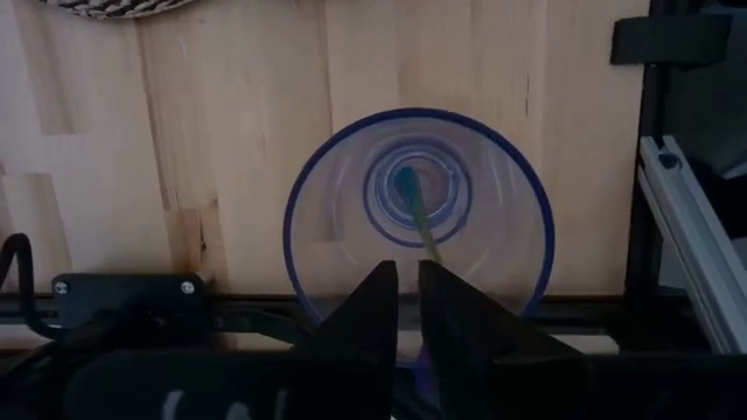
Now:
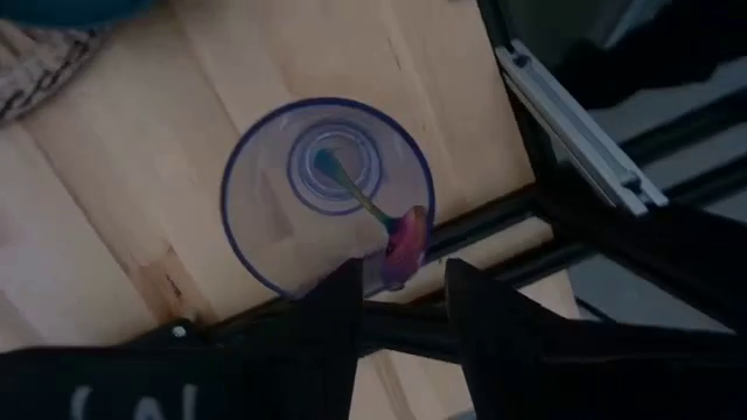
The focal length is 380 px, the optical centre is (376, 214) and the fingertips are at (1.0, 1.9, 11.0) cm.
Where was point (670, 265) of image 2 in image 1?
out of view
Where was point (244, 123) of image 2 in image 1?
[344, 113]
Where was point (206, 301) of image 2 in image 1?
[225, 269]
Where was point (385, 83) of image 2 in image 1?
[504, 124]
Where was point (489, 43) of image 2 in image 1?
[637, 128]
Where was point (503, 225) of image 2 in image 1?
[561, 330]
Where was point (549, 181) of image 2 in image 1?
[639, 302]
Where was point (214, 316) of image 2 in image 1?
[227, 287]
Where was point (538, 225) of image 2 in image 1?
[605, 345]
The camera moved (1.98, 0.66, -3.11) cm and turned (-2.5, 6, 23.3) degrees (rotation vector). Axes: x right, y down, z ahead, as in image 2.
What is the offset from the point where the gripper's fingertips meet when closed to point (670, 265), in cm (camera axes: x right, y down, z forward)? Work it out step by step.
Match in image 1: out of view, so can't triangulate
Estimated depth ≈ 17.3 cm
Right of the camera ≈ 13.6 cm
Down from the camera ≈ 2.4 cm
Offset = (right, down, depth) - fingertips = (13.6, 2.4, 17.3) - (1.0, 1.9, 11.0) = (12.6, 0.5, 6.3) cm
If I closed now, would that point be between the fingertips? no
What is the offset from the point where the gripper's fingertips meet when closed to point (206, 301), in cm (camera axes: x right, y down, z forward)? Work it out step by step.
Match in image 1: (225, 269)
Lens distortion: small
Corrected for the turn = (225, 269) rotated by (2.5, -6, -23.3) degrees = (212, 320)
Parallax in y = 320 - 301 = 19 px
Pixels from centre = 320 - 214 = 106 px
Depth = (focal length * move down - pixels from centre * move ahead) / parallax = (380 * 0.66 - 106 * (-3.11)) / 19 = (250.8 - (-329.66)) / 19 = 580.46 / 19 = 30.6 cm
Right of the camera = (x - centre x) * depth / focal length = (206 - 376) * 30.6 / 380 = -13.7 cm
Down from the camera = (y - centre y) * depth / focal length = (301 - 214) * 30.6 / 380 = 7.0 cm
Offset = (right, down, depth) - fingertips = (-13.7, 7.0, 30.6) - (1.0, 1.9, 11.0) = (-14.7, 5.1, 19.6) cm
If I closed now, would that point be between the fingertips? no
